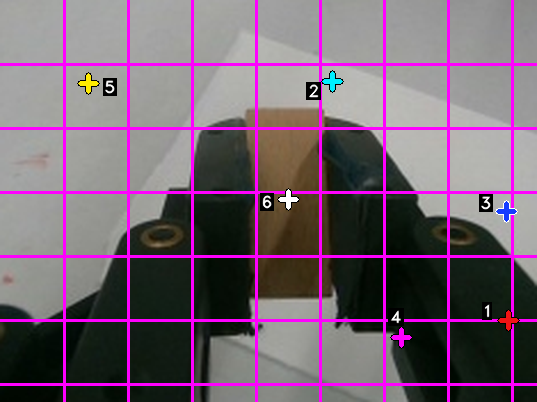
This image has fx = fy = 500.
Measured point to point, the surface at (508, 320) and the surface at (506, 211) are 12 cm apart.
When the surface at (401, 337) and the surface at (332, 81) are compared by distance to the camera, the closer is the surface at (401, 337).
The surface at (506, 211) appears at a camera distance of 17 cm.
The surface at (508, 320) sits 6 cm from the camera.
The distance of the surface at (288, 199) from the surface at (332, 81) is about 10 cm.
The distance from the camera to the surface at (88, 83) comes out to 18 cm.
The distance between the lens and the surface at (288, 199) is 10 cm.
